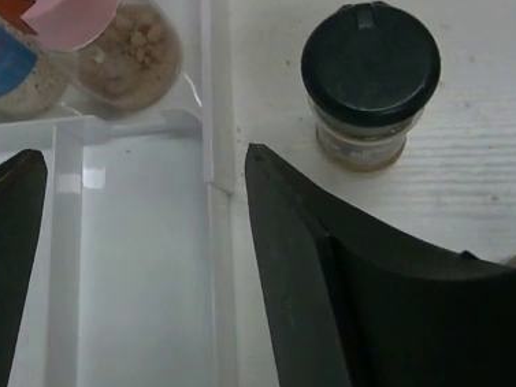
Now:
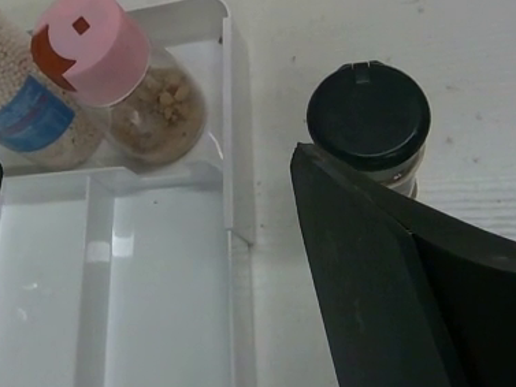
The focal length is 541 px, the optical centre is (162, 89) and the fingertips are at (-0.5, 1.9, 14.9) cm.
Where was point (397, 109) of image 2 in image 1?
[404, 58]
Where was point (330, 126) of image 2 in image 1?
[328, 75]
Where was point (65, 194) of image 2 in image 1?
[29, 144]
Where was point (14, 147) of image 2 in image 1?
out of view
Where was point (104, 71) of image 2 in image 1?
[69, 12]
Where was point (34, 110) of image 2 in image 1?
out of view
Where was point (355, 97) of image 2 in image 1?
[356, 43]
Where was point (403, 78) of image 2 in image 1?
[411, 22]
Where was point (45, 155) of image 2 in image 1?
[7, 101]
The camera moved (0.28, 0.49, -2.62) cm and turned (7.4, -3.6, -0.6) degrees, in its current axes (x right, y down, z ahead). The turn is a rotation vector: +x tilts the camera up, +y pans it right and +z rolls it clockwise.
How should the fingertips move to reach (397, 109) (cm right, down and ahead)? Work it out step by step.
Same point in image 1: (404, 58)
Lens distortion: small
Corrected for the turn = (404, 58) rotated by (-7.4, 3.6, 0.6) degrees = (446, 131)
Parallax in x = 446 − 397 = 49 px
Pixels from centre = 446 − 162 = 284 px
Depth = (focal length × move right − pixels from centre × move ahead) ÷ parallax = (541 × 0.28 − 284 × (-2.62)) ÷ 49 = (151.48 − (-744.08)) ÷ 49 = 895.56 ÷ 49 = 18.3 cm
Right of the camera = (x − centre x) × depth ÷ focal length = (397 − 162) × 18.3 ÷ 541 = 7.9 cm
Down from the camera = (y − centre y) × depth ÷ focal length = (109 − 89) × 18.3 ÷ 541 = 0.7 cm
From the fingertips = (right, down, depth) − fingertips = (7.9, 0.7, 18.3) − (-0.5, 1.9, 14.9) = (8.4, -1.2, 3.4) cm
Between the fingers? no
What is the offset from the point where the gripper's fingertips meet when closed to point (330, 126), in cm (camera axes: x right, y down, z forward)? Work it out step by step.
Same point in image 1: (328, 75)
Lens distortion: small
Corrected for the turn = (328, 75) rotated by (-7.4, 3.6, 0.6) degrees = (367, 148)
Parallax in x = 367 − 330 = 37 px
Pixels from centre = 367 − 162 = 205 px
Depth = (focal length × move right − pixels from centre × move ahead) ÷ parallax = (541 × 0.28 − 205 × (-2.62)) ÷ 37 = (151.48 − (-537.1)) ÷ 37 = 688.58 ÷ 37 = 18.6 cm
Right of the camera = (x − centre x) × depth ÷ focal length = (330 − 162) × 18.6 ÷ 541 = 5.8 cm
Down from the camera = (y − centre y) × depth ÷ focal length = (126 − 89) × 18.6 ÷ 541 = 1.3 cm
From the fingertips = (right, down, depth) − fingertips = (5.8, 1.3, 18.6) − (-0.5, 1.9, 14.9) = (6.3, -0.6, 3.7) cm
Between the fingers? no
